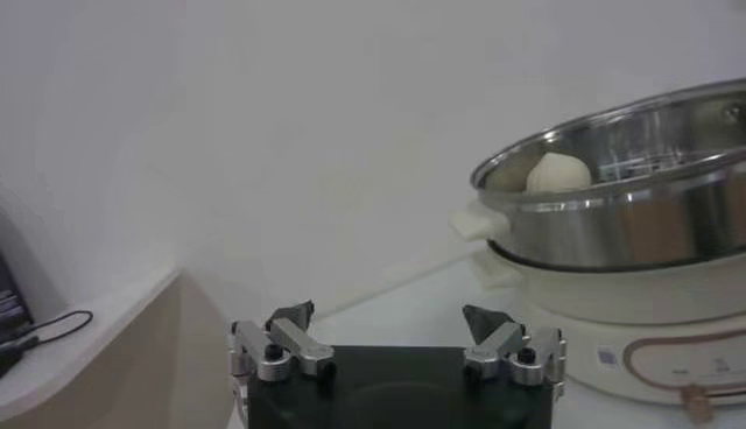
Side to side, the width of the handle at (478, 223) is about 4 cm.
